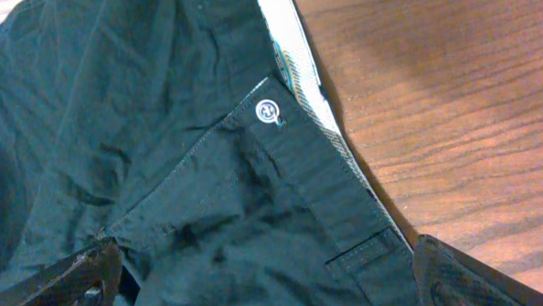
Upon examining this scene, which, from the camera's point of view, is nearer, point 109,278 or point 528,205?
point 109,278

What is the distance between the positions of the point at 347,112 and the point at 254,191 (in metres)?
0.088

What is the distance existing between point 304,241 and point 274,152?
0.067 metres

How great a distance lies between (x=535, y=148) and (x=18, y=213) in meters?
0.446

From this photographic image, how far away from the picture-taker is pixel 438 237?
0.188 m

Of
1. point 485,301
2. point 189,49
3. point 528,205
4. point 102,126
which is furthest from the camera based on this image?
point 102,126

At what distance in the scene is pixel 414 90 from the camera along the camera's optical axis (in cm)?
18.9

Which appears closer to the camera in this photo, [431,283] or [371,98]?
[431,283]

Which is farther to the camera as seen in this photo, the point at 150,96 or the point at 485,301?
the point at 150,96

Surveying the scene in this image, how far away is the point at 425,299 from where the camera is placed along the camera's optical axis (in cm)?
8.7

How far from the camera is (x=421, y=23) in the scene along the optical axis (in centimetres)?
18.6

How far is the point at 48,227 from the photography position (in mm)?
293

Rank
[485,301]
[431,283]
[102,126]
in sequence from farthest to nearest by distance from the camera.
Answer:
[102,126], [431,283], [485,301]

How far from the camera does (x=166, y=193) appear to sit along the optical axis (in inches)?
9.79

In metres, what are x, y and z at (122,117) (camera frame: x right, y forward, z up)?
(-0.133, 0.260, 0.031)

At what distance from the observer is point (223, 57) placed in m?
0.229

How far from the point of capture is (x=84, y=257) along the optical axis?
0.257 ft

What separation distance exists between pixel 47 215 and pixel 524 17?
1.366ft

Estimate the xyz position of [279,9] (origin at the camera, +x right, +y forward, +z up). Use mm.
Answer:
(6, 213, 103)

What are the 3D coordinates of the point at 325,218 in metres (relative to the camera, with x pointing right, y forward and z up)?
(0.038, 0.207, -0.045)

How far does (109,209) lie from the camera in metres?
0.269

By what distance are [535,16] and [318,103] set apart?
128mm

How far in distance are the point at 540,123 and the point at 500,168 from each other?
0.032 meters
